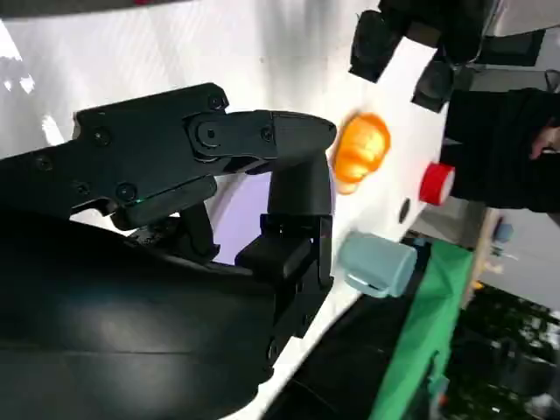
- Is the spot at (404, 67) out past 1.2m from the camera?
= no
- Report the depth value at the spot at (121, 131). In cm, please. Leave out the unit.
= 6.8
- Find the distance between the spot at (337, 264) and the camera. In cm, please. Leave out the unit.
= 53.6
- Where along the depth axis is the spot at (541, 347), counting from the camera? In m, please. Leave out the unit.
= 3.625
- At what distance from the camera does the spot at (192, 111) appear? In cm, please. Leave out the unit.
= 7.9
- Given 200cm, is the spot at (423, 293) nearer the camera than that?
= yes
